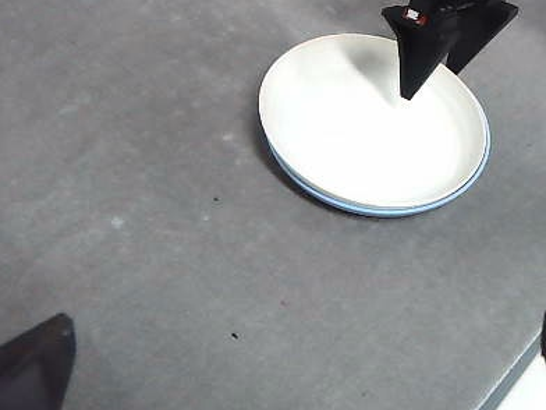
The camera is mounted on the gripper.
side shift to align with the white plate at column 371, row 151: Right: 5.1 centimetres
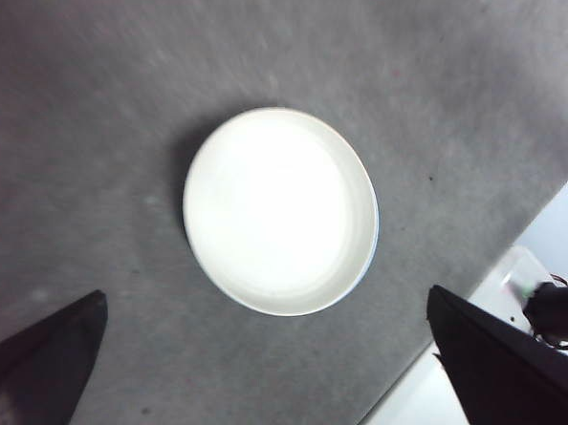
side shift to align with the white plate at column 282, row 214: Right: 1.2 centimetres
